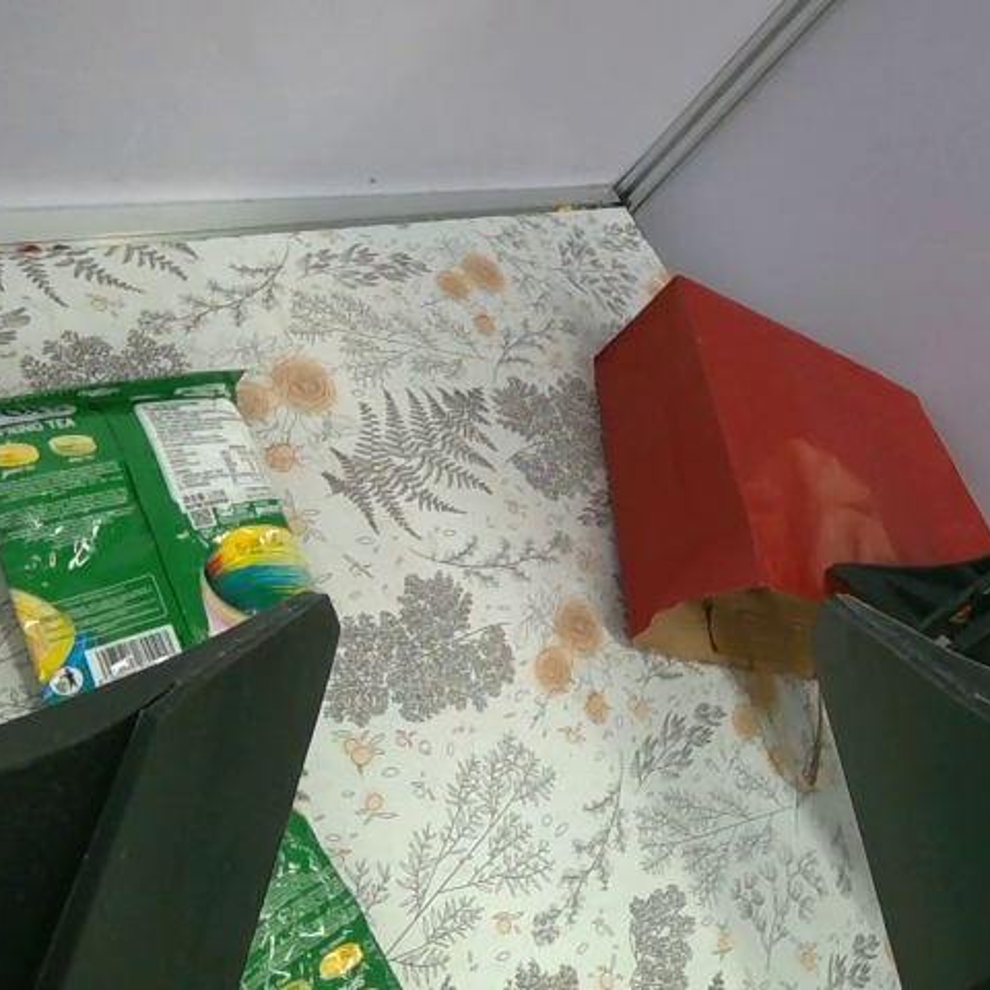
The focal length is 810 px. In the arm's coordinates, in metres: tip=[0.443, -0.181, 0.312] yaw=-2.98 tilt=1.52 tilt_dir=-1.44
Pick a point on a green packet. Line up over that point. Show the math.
Green packet: pixel (139, 526)
Going straight down, the gripper lands at: (162, 878)
Offset right in the image ≈ -0.060 m
Offset up in the image ≈ 0.141 m
Image right, in the arm's axes = (cos(yaw), sin(yaw)) = (cos(-2.98), sin(-2.98)) = (-0.987, -0.161)
Image up, in the arm's axes = (-sin(yaw), cos(yaw)) = (0.161, -0.987)
Move = offset right * image right + offset up * image up = -0.060 * (-0.987, -0.161) + 0.141 * (0.161, -0.987) = (0.082, -0.130) m
Goal = tip + move = (0.443, -0.181) + (0.082, -0.130) = (0.525, -0.311) m
Length of the move = sqrt(0.082^2 + (-0.130)^2) = 0.154 m
Lined up before the move (within 0.02 m)? 0.154 >= 0.02, so no
